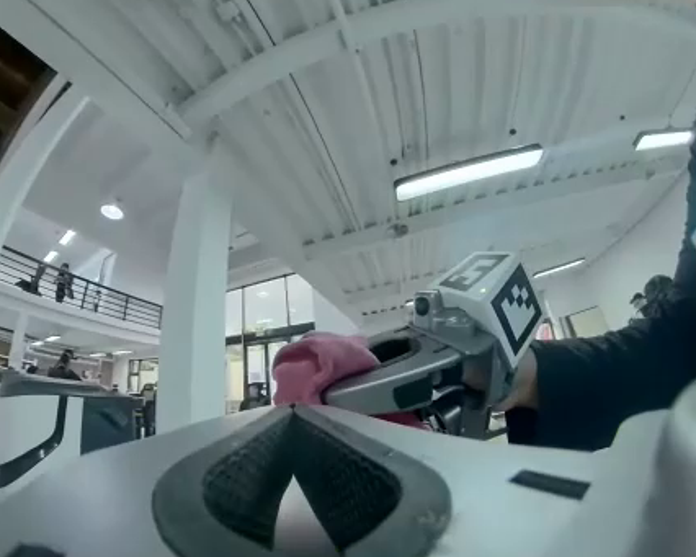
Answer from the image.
Tell me the distance from the camera to pixel x=366, y=113. In m, please. No need to be exact. Tell me briefly.
1.5 meters, roughly.
What's the depth to pixel x=352, y=222? In m, please. No need to be exact. Tell me briefly.
Maybe 2.6 meters.
depth from camera for pixel x=221, y=399
In m, please. No need to be exact. Tell me briefly.
About 0.9 meters from the camera.
What distance is there between pixel x=283, y=97 and pixel x=366, y=113? In m, please. No need to be exact. Tell me briefly.
Close to 0.6 meters.
Which of the two, pixel x=325, y=237 or pixel x=283, y=97, is further from the camera? Tell me briefly.
Looks like pixel x=325, y=237.
Determine the distance from pixel x=427, y=71 to pixel x=352, y=222. In m, please. No need to be exact. Tell me briefly.
Just about 1.6 meters.
Pixel x=427, y=71 is how far from the camera? In m, please. No need to be exact. Answer in a sentence.
It's about 1.3 meters away.
